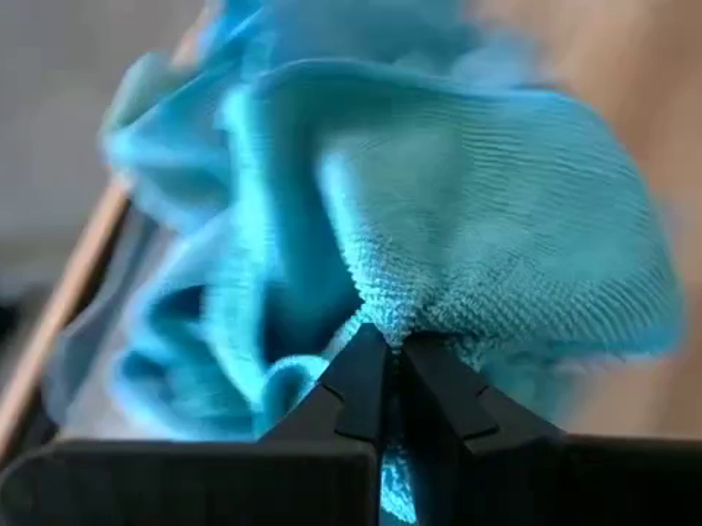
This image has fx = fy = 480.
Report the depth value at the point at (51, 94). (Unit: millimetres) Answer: 1288 millimetres
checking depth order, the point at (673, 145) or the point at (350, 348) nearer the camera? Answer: The point at (350, 348)
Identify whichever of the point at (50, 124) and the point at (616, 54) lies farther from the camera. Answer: The point at (50, 124)
